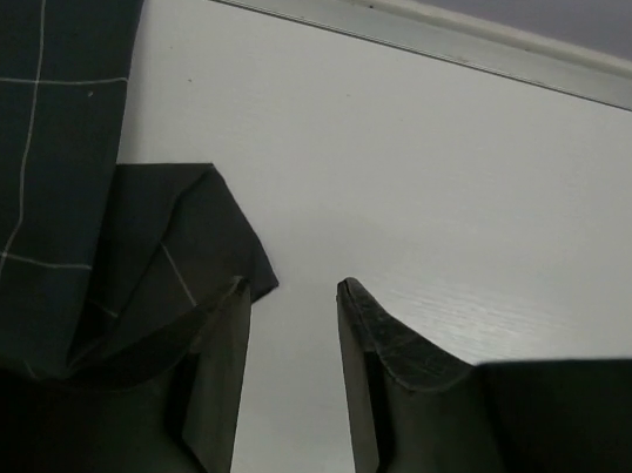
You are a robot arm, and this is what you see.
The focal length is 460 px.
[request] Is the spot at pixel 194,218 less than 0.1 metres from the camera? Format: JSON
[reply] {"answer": false}
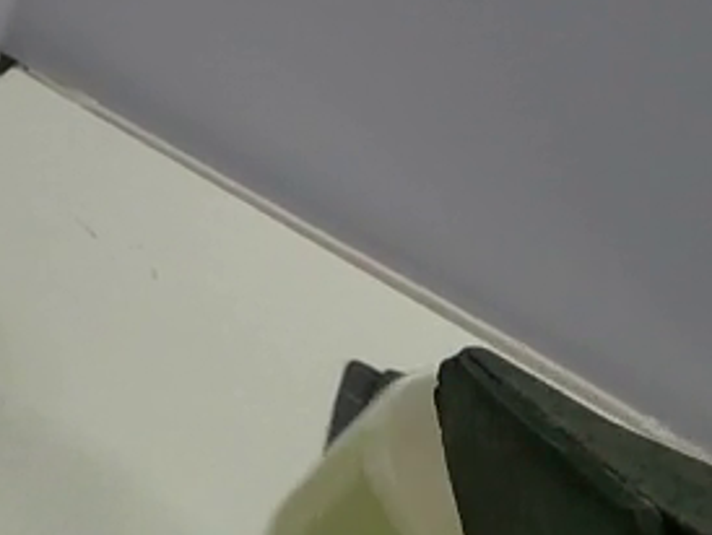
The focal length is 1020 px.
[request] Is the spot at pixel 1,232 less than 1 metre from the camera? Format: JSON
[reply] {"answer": true}
